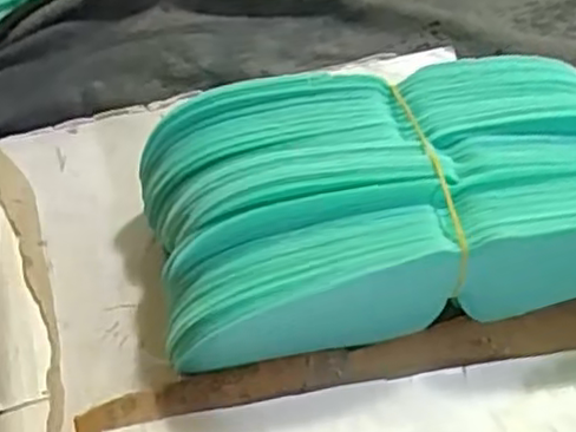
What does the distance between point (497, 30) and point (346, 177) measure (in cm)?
22.4

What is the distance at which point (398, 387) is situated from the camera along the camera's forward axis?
0.33 metres

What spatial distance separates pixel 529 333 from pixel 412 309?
0.196 ft

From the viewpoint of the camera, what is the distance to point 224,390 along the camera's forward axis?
0.33 meters

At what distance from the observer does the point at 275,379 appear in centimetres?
33.6

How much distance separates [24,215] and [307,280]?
0.599 ft

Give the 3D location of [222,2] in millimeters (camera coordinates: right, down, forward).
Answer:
(-43, -138, 522)

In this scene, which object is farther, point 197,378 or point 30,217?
point 30,217

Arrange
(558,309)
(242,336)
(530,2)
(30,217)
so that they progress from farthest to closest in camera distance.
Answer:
(530,2), (30,217), (558,309), (242,336)

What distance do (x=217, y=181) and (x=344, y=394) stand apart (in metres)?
0.11

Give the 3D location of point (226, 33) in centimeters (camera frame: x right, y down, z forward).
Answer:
(-3.8, -11.3, 49.7)

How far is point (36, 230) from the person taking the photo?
15.91 inches

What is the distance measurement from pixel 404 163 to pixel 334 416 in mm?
112

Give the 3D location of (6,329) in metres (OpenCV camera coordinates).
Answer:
(-0.133, 0.054, 0.370)

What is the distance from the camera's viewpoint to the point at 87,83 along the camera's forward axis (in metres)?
0.46

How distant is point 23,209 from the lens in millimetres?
416

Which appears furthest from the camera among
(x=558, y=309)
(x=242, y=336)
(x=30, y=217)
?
(x=30, y=217)

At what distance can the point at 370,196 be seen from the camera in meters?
0.33

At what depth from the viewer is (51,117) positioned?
44.9 cm

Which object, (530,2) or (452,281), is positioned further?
(530,2)

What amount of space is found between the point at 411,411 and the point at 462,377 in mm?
28

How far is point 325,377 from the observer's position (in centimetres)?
33.7

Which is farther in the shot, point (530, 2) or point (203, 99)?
point (530, 2)
